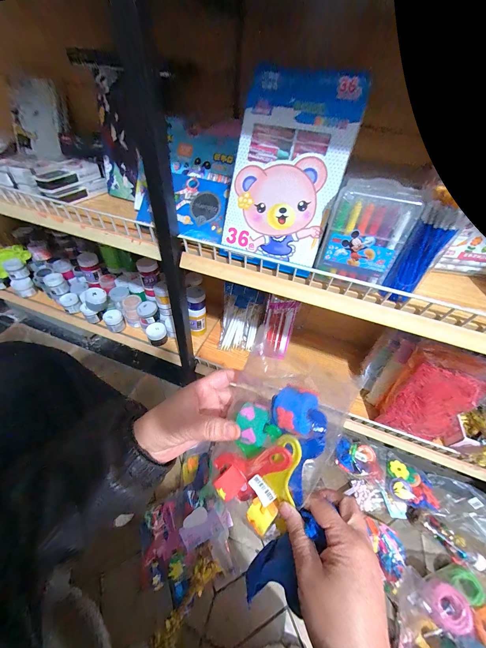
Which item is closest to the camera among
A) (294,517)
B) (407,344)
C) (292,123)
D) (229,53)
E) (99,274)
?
(294,517)

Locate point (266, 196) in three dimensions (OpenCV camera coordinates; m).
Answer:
(0.039, -0.209, 0.382)

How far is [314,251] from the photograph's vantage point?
388mm

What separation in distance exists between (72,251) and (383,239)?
0.994m

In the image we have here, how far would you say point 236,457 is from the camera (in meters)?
0.280

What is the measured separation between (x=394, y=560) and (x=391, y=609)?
8.6 cm

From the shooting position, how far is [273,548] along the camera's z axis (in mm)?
243

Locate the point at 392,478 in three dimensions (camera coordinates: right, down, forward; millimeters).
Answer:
(405, 417, 628)

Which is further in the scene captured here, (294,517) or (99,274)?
(99,274)

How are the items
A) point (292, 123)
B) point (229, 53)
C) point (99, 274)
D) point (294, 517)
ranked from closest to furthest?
point (294, 517), point (292, 123), point (229, 53), point (99, 274)

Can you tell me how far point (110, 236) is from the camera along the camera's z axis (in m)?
0.491

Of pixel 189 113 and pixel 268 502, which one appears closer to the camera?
pixel 268 502

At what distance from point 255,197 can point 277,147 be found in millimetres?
74

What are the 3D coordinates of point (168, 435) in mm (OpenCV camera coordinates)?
(-75, 112, 234)

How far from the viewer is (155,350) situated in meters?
0.768

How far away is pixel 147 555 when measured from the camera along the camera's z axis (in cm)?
48.7

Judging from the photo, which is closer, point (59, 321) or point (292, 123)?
point (292, 123)

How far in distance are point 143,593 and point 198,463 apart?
0.771 ft

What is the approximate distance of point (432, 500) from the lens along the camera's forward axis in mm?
600

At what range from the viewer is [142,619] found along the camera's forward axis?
43.3 cm

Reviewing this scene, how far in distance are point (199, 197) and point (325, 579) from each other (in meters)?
0.539

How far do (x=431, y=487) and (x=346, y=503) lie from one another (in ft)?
2.003

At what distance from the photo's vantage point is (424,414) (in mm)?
548
